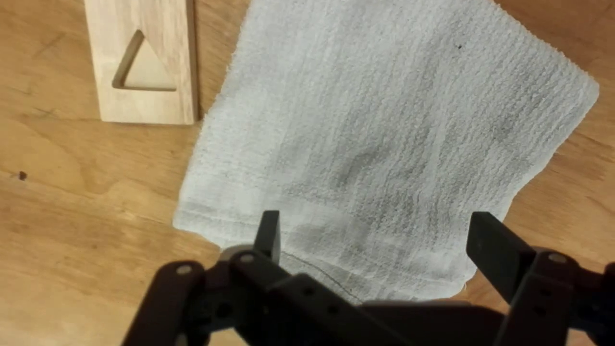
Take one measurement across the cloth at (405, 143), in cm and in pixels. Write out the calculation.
True size ≈ 19.8 cm
Edge pixels: (228, 70), (519, 191)
Size in the image = sqrt((519 - 228)^2 + (191 - 70)^2) = 315 px
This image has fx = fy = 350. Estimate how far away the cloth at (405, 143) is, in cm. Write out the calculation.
Depth = focal length * true size / size in the image = 350 * 19.8 / 315 = 22.0 cm
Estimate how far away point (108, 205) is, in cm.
24.1
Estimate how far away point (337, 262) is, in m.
0.25
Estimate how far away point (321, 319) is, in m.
0.08
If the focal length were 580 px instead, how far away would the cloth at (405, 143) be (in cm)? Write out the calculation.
Depth = focal length * true size / size in the image = 580 * 19.8 / 315 = 36.5 cm
